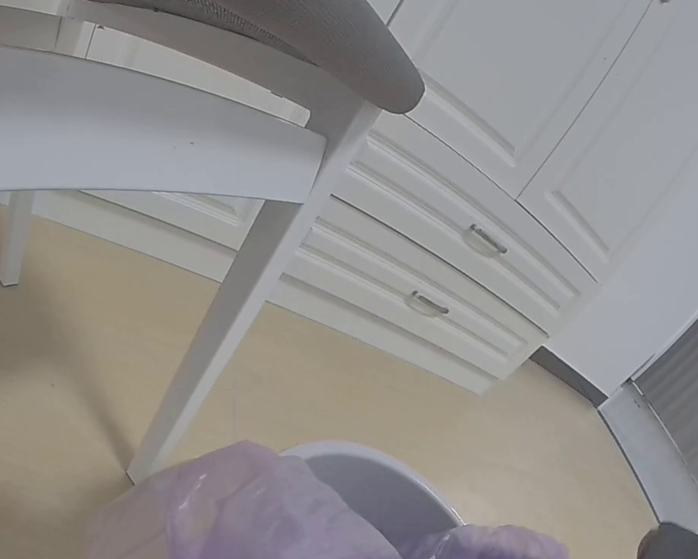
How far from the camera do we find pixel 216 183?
15.9 centimetres

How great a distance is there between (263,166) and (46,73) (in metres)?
0.11

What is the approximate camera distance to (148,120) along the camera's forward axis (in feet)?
0.38

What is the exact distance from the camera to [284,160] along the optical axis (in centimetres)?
19.4

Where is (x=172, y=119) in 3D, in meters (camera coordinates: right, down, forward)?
(-0.056, -0.057, 0.125)

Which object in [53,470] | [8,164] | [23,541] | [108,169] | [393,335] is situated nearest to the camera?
[8,164]

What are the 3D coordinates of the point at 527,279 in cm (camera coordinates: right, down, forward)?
(41.1, -1.1, 93.6)

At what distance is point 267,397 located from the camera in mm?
597

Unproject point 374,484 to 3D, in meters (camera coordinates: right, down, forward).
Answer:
(0.025, 0.144, 0.266)

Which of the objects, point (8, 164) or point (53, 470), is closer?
point (8, 164)

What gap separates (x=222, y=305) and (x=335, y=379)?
52.7cm

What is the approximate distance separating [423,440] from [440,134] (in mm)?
570

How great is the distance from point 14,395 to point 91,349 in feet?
0.45

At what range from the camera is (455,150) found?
0.74 meters

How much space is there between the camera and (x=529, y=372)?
5.832 feet

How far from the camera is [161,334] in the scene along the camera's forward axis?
22.23 inches

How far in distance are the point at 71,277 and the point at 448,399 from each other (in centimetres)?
90.0

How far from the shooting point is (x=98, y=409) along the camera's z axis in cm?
38.8

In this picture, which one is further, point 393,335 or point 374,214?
point 393,335

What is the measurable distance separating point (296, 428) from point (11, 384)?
41.6 cm

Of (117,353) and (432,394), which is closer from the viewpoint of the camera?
(117,353)

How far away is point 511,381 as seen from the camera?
4.845 feet

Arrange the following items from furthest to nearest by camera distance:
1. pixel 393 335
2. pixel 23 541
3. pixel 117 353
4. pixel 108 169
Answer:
pixel 393 335 > pixel 117 353 > pixel 23 541 > pixel 108 169
